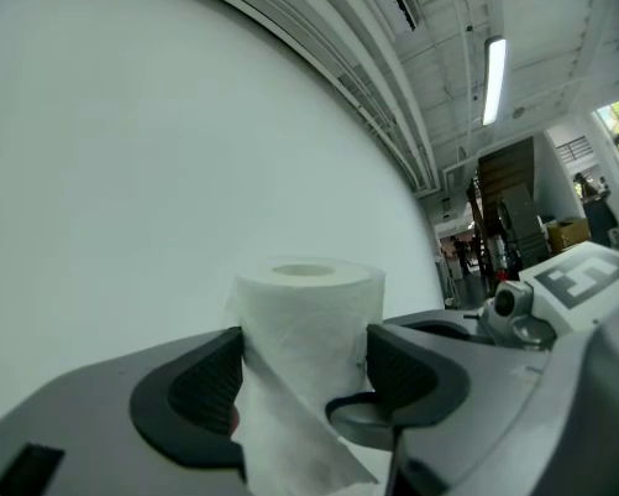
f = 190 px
1. Quick check: how far is pixel (302,213) from pixel (168,269)? Use centimetres. Roughly is fine.
34 cm
2. Estimate how far pixel (214,296) lies from pixel (213,89) in the physical scene. Use centimetres. Roughly is fine.
49 cm
3. How much more depth does pixel (444,199) have than pixel (213,89)? Use centimetres. Roughly is fine.
360 cm
4. which is deeper pixel (214,296) or pixel (168,269)
pixel (214,296)
5. Looking at this photo, what's the depth of pixel (136,327)? Use centimetres. Roughly is fine.
17 cm
6. how far between pixel (129,224) and pixel (444,199)
Use centimetres. Roughly is fine.
528 cm
7. closer to camera: pixel (302,213) or pixel (129,224)?
pixel (129,224)
